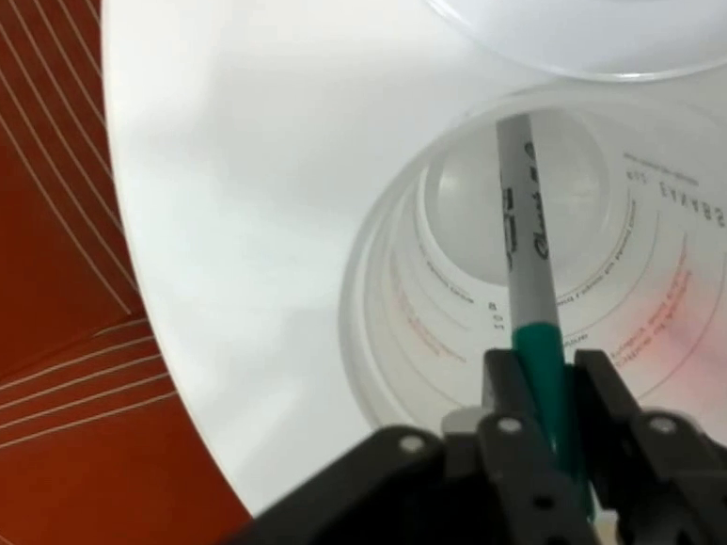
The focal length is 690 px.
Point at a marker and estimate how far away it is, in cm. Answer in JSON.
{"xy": [528, 249], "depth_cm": 18.2}
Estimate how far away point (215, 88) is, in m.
0.237
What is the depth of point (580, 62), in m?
0.224
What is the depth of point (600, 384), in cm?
14.7
